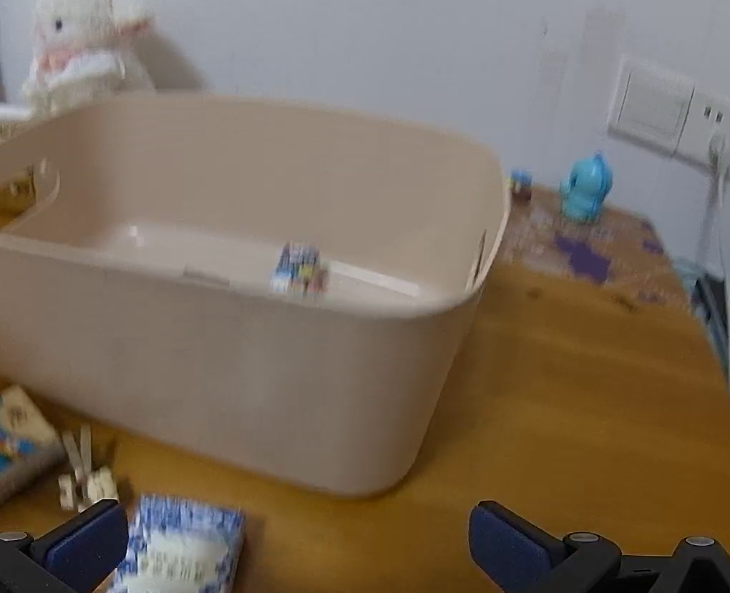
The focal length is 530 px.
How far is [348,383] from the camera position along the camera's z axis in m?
0.174

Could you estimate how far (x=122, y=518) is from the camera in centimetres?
11.0

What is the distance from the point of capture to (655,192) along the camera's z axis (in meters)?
0.559

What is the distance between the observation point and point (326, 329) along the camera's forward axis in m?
0.159

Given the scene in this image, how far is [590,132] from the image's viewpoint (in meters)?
0.541

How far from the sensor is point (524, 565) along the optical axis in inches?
3.91

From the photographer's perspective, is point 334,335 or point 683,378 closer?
point 334,335

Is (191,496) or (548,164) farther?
(548,164)

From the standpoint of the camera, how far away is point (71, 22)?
1.465 ft

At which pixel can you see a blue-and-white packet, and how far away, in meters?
(177, 571), 0.172 meters

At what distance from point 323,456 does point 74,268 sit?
0.392 ft

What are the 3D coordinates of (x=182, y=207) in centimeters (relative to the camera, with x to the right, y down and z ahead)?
(-13.5, -7.0, 38.3)

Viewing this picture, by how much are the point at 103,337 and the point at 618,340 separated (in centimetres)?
33.8

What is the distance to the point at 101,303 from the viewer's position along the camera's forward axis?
0.175 m

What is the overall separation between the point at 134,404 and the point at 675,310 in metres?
0.427

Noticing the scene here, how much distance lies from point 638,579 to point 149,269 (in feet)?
0.510

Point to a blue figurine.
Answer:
[587,186]

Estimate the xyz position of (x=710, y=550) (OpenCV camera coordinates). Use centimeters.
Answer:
(6.6, 4.3, 7.6)

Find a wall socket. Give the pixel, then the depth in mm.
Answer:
(678,109), 495 mm

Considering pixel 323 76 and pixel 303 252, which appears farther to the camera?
pixel 323 76
